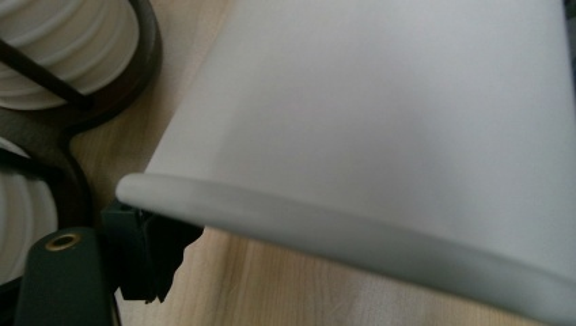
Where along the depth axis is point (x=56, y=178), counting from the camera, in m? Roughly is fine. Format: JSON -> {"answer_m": 0.13}
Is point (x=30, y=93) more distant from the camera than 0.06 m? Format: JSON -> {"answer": true}
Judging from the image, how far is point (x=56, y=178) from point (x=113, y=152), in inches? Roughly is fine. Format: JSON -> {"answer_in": 1}
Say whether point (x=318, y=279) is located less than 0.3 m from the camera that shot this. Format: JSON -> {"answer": true}
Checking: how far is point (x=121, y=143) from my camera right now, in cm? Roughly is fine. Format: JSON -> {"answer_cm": 15}
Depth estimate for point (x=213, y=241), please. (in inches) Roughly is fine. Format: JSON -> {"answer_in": 6}
